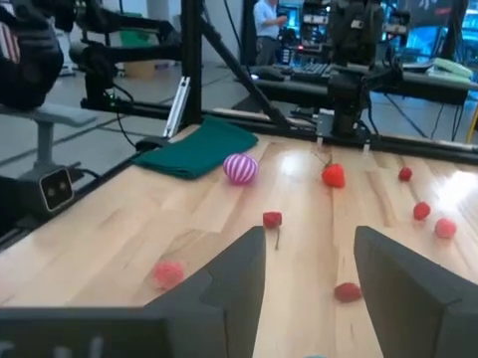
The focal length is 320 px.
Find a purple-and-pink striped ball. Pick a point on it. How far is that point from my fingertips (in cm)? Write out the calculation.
Where the fingertips would meet: pixel (315, 235), depth ≈ 10.9 cm
Purple-and-pink striped ball: pixel (241, 164), depth ≈ 49.9 cm
Ahead = object depth − fingertip depth = 49.9 − 10.9 = 39.0 cm
Right of the fingertips ≈ -7.7 cm
Down from the fingertips ≈ -4.3 cm
Straight-line distance = √(ahead² + right² + down²) = √(39.0² + (-7.7)² + (-4.3)²) = 40.0 cm
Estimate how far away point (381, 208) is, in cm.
48.9
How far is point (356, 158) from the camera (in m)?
0.680
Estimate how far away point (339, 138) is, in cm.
73.6
